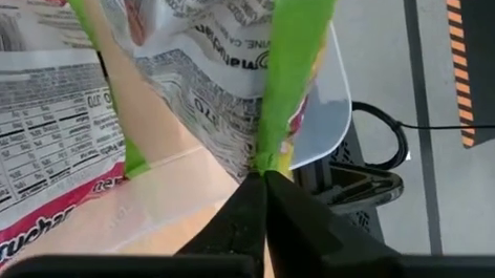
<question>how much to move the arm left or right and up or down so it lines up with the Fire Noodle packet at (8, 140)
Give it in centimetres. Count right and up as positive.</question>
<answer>(-9, 1)</answer>
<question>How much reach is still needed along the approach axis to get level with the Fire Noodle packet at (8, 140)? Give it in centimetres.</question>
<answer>2</answer>
